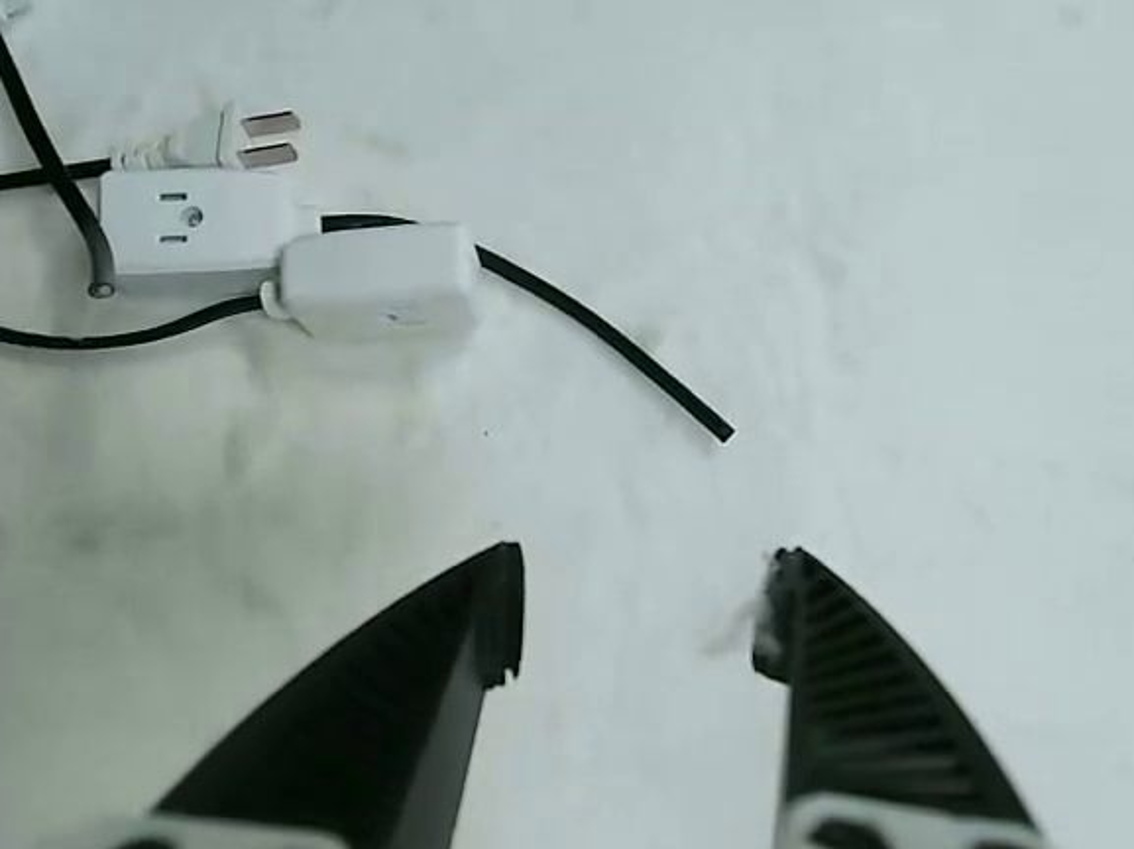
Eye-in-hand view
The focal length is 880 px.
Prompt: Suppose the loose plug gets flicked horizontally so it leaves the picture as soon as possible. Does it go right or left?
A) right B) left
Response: B)

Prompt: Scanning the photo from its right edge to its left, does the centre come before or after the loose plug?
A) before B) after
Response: A)

